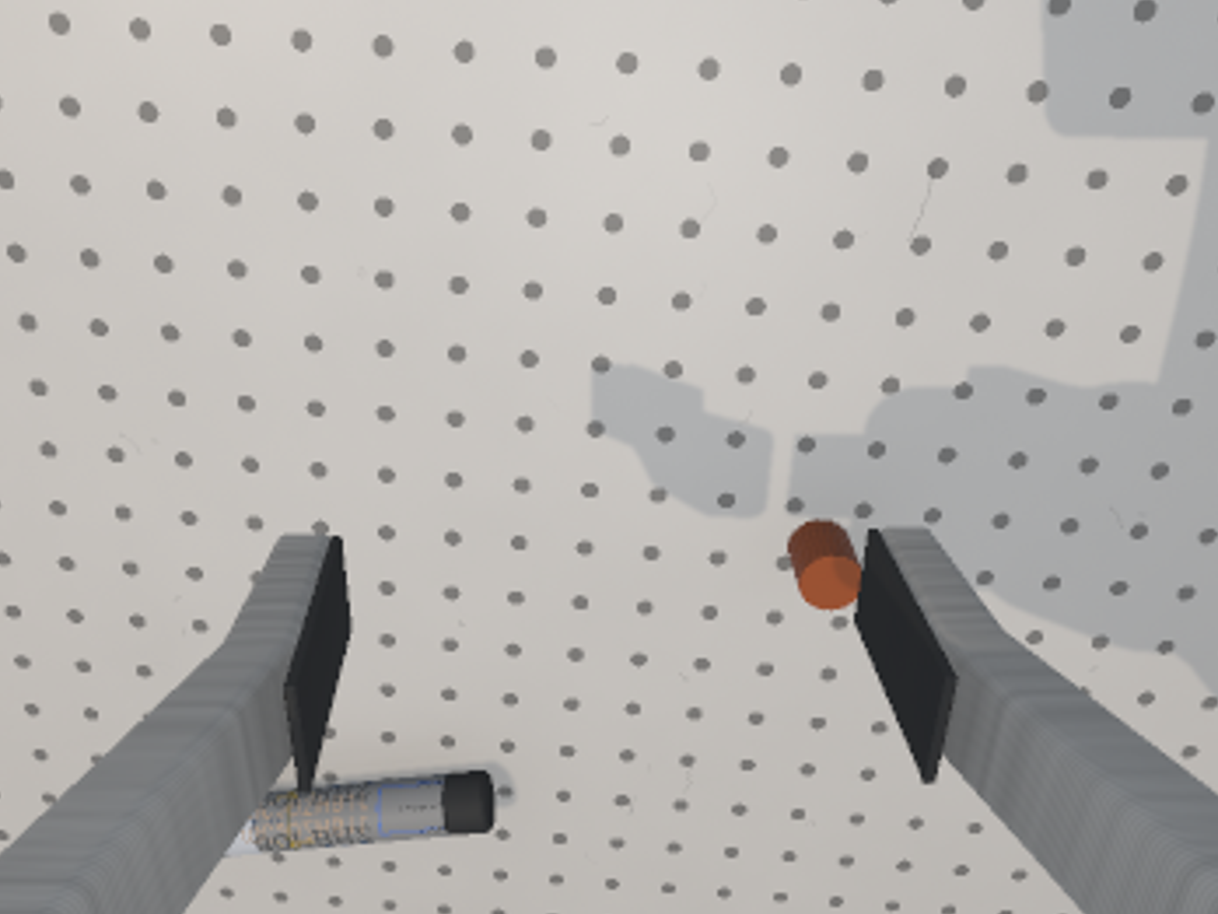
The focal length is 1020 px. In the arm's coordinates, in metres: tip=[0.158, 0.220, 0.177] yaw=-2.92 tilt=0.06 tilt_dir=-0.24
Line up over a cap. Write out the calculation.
Cap: at (824, 565)
Where the gripper would land: (603, 334)
Offset right in the image ≈ 0.061 m
Offset up in the image ≈ -0.059 m
Image right, in the arm's axes = (cos(yaw), sin(yaw)) = (cos(-2.92), sin(-2.92)) = (-0.976, -0.220)
Image up, in the arm's axes = (-sin(yaw), cos(yaw)) = (0.220, -0.976)
Move = offset right × image right + offset up × image up = 0.061 × (-0.976, -0.220) + (-0.059) × (0.220, -0.976) = (-0.073, 0.044) m
Target = tip + move = (0.158, 0.220) + (-0.073, 0.044) = (0.085, 0.264) m
Distance to move = √((-0.073)² + 0.044²) = 0.085 m
Lined up before the move (within 0.02 m)? 0.085 ≥ 0.02, so no
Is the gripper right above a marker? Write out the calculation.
Marker: at (369, 814)
Where the gripper would land: (603, 334)
Offset right in the image ≈ -0.072 m
Offset up in the image ≈ -0.156 m
Image right, in the arm's axes = (cos(yaw), sin(yaw)) = (cos(-2.92), sin(-2.92)) = (-0.976, -0.220)
Image up, in the arm's axes = (-sin(yaw), cos(yaw)) = (0.220, -0.976)
Move = offset right × image right + offset up × image up = -0.072 × (-0.976, -0.220) + (-0.156) × (0.220, -0.976) = (0.036, 0.168) m
Target = tip + move = (0.158, 0.220) + (0.036, 0.168) = (0.194, 0.388) m
Distance to move = √(0.036² + 0.168²) = 0.172 m
Lined up (within 0.02 m)? 0.172 ≥ 0.02, so no
